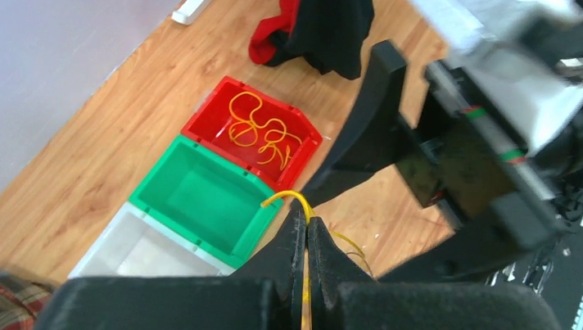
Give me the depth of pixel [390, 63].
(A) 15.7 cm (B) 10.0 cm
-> A
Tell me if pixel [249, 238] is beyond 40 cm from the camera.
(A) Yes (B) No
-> A
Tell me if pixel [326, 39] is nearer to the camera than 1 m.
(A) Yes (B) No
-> A
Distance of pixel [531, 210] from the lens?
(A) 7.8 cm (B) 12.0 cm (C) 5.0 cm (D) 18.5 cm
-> B
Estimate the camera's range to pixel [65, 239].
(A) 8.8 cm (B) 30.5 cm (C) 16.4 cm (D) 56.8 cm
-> D
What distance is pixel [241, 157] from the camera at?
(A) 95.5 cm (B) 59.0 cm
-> B
